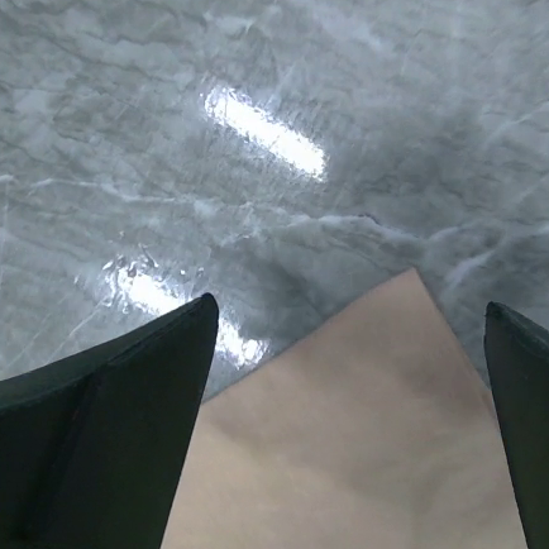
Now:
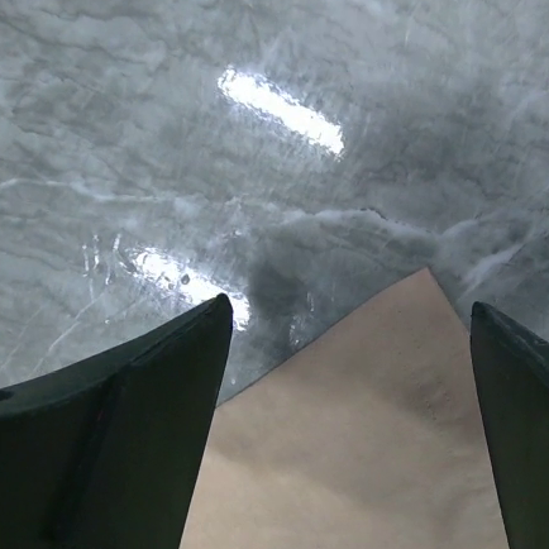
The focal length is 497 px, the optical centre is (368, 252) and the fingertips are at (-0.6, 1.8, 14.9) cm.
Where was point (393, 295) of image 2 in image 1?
[384, 291]
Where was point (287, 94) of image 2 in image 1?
[299, 114]
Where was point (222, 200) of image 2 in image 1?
[236, 204]
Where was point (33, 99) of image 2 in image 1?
[73, 109]
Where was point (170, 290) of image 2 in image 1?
[185, 283]
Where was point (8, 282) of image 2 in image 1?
[36, 272]
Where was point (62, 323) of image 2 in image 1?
[84, 310]
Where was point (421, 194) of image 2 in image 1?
[411, 204]
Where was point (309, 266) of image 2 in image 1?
[311, 264]
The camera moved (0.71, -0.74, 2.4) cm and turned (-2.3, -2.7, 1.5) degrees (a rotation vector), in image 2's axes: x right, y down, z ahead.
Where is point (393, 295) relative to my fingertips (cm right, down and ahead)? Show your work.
Match in image 1: (384, 291)
Lens distortion: small
With the camera's turn undone = (384, 291) rotated by (2.3, 2.7, -1.5) degrees = (408, 270)
Shift in y = 270 - 295 = -25 px
Pixels from centre = 270 - 252 = 18 px
Depth = (focal length * move down - pixels from centre * move ahead) / shift = (497 * (-0.74) - 18 * 2.4) / (-25) = (-367.78 - 43.2) / (-25) = -410.98 / (-25) = 16.4 cm
Right of the camera = (x - centre x) * depth / focal length = (393 - 368) * 16.4 / 497 = 0.8 cm
Down from the camera = (y - centre y) * depth / focal length = (295 - 252) * 16.4 / 497 = 1.4 cm
From the fingertips = (right, down, depth) - fingertips = (0.8, 1.4, 16.4) - (-0.6, 1.8, 14.9) = (1.4, -0.4, 1.5) cm
Would the fingertips close on that exact spot? maybe
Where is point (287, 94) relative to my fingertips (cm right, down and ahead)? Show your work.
Match in image 1: (299, 114)
Lens distortion: small
With the camera's turn undone = (299, 114) rotated by (2.3, 2.7, -1.5) degrees = (318, 95)
Shift in x = 318 - 287 = 31 px
Pixels from centre = 318 - 368 = -50 px
Depth = (focal length * move right - pixels from centre * move ahead) / shift = (497 * 0.71 - (-50) * 2.4) / 31 = (352.87 - (-120)) / 31 = 472.87 / 31 = 15.3 cm
Right of the camera = (x - centre x) * depth / focal length = (287 - 368) * 15.3 / 497 = -2.5 cm
Down from the camera = (y - centre y) * depth / focal length = (94 - 252) * 15.3 / 497 = -4.9 cm
From the fingertips = (right, down, depth) - fingertips = (-2.5, -4.9, 15.3) - (-0.6, 1.8, 14.9) = (-1.9, -6.7, 0.4) cm
Would the fingertips close on that exact spot? no
